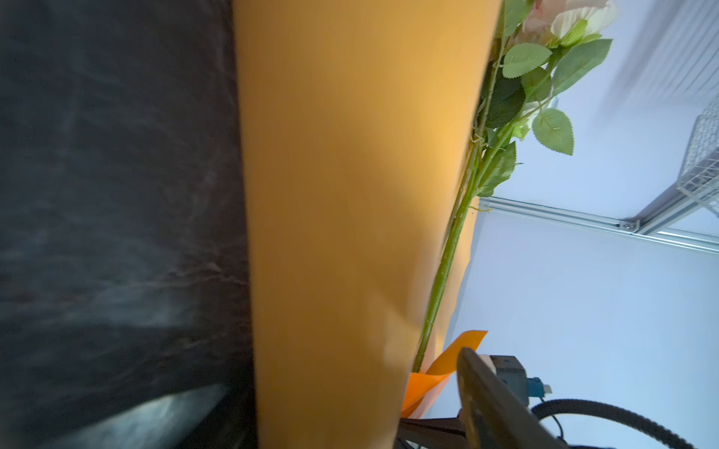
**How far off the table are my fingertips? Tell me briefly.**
To bring its tips level with the table, the hand must descend 3.0 cm.

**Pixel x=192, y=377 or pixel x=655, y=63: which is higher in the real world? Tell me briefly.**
Of pixel x=192, y=377 and pixel x=655, y=63, pixel x=655, y=63 is higher.

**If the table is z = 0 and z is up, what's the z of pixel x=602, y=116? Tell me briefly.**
Relative to the table, the height of pixel x=602, y=116 is 16.3 cm.

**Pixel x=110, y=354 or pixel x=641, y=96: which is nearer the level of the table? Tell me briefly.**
The one that's lower is pixel x=110, y=354.

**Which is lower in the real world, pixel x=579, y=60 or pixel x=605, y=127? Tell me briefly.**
Of pixel x=579, y=60 and pixel x=605, y=127, pixel x=579, y=60 is lower.

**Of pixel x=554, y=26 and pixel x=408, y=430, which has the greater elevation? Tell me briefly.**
Of pixel x=554, y=26 and pixel x=408, y=430, pixel x=554, y=26 is higher.

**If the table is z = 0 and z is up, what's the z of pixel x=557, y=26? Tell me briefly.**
Pixel x=557, y=26 is 6.2 cm above the table.

